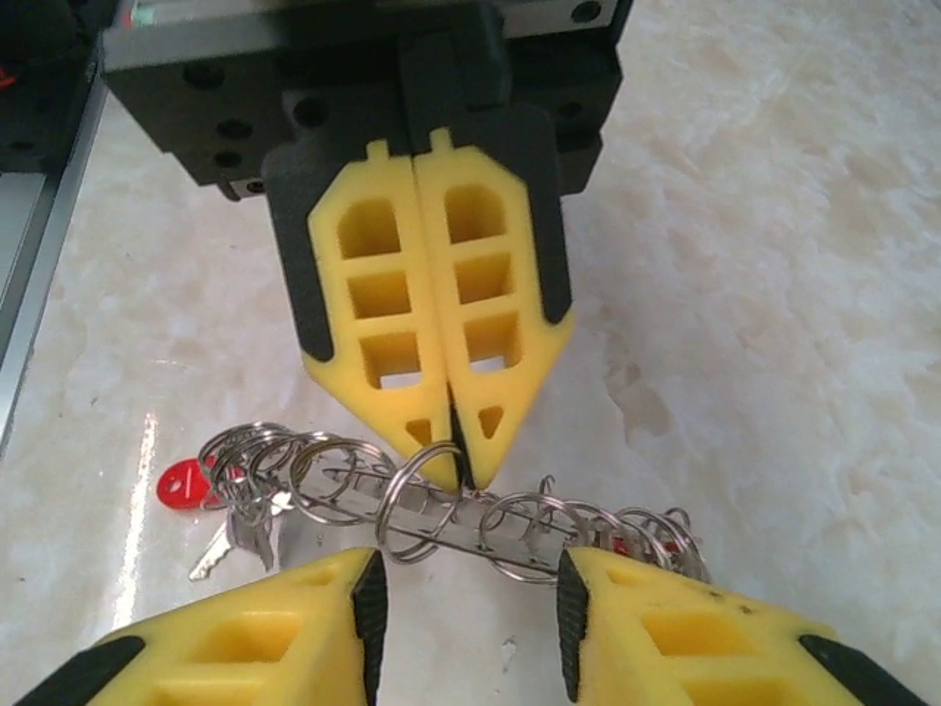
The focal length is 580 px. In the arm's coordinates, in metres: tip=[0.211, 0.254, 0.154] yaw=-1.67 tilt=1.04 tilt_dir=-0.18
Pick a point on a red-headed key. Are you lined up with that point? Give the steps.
Red-headed key: at (181, 487)
Where the gripper would land if it went straight down: (423, 668)
Gap right in the picture ~ -0.099 m
Gap up in the picture ~ 0.063 m
Picture right, in the arm's axes = (cos(yaw), sin(yaw)) = (cos(-1.67), sin(-1.67)) = (-0.099, -0.995)
Picture up, in the arm's axes = (-sin(yaw), cos(yaw)) = (0.995, -0.099)
Move = gap right * picture right + gap up * picture up = -0.099 * (-0.099, -0.995) + 0.063 * (0.995, -0.099) = (0.072, 0.092) m
New position = tip + move = (0.211, 0.254) + (0.072, 0.092) = (0.283, 0.346) m
Distance to move = sqrt(0.072**2 + 0.092**2) = 0.117 m
Lined up (within 0.02 m)? 0.117 >= 0.02, so no
